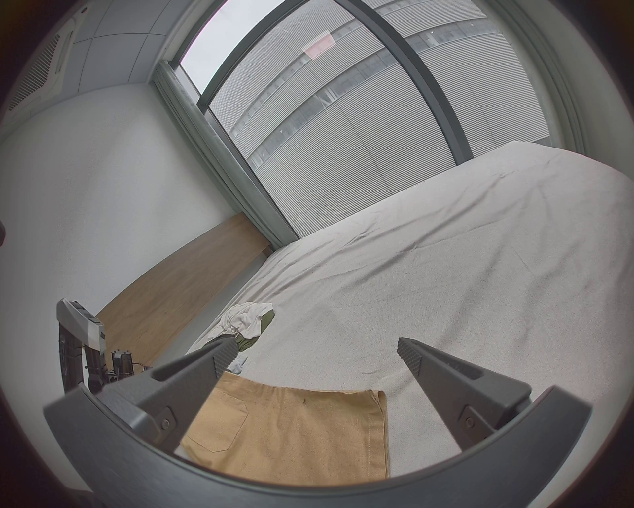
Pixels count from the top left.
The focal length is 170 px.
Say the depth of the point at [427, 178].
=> approx. 94.1 centimetres
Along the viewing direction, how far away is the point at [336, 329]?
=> approx. 35.4 centimetres
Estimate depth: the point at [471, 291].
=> approx. 22.2 centimetres
